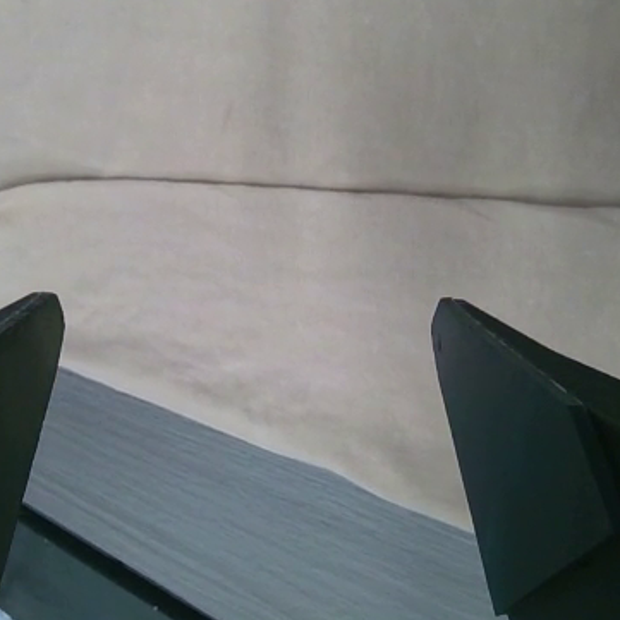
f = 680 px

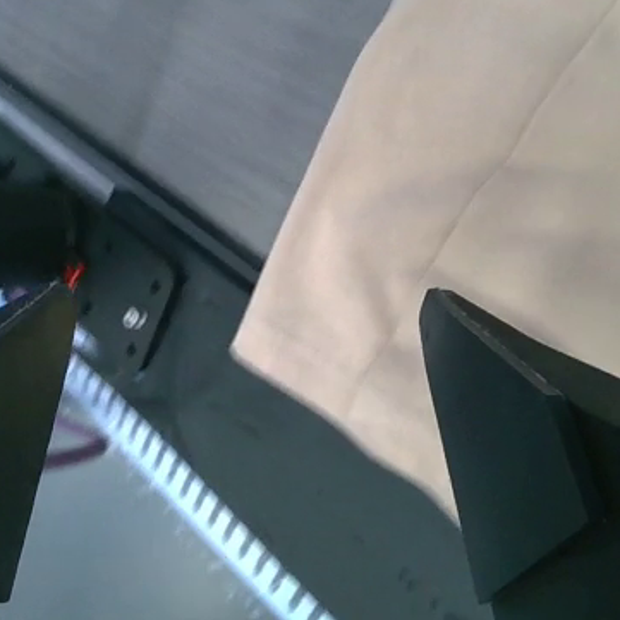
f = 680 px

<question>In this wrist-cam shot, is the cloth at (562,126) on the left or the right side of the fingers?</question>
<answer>right</answer>
